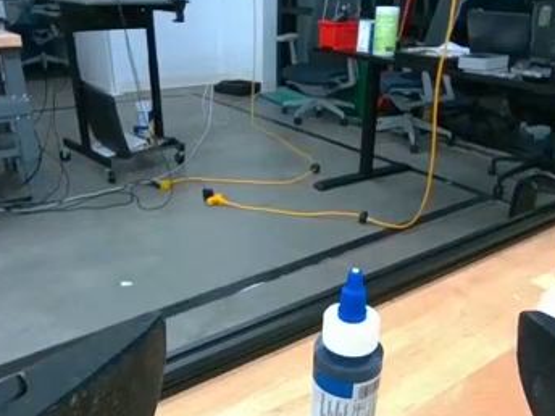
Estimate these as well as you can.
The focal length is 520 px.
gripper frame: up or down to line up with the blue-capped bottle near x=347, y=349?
down
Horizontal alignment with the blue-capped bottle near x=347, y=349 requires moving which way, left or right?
right
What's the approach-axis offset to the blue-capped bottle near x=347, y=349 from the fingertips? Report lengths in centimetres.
11.7
